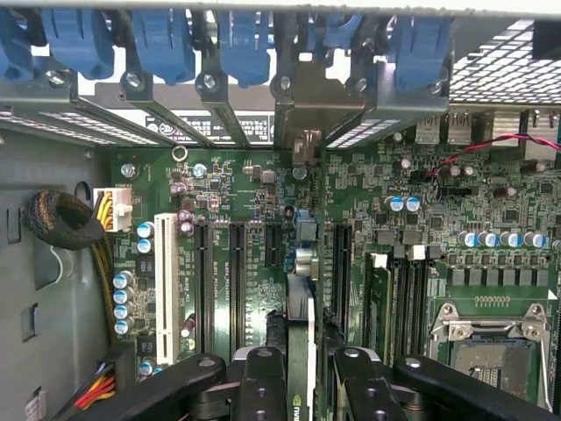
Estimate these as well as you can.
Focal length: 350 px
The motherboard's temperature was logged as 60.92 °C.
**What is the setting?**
Inside an open computer case

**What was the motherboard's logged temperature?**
The motherboard's logged temperature was 60.92 °C.

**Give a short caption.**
Robot gripper working inside a computer

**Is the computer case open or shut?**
The computer case is open, with its insides exposed.

**If I'm looking through this camera, how far away is the point at 379,307? Give it in millimetres. Tell me briefly.**
Its depth is about 189 mm.

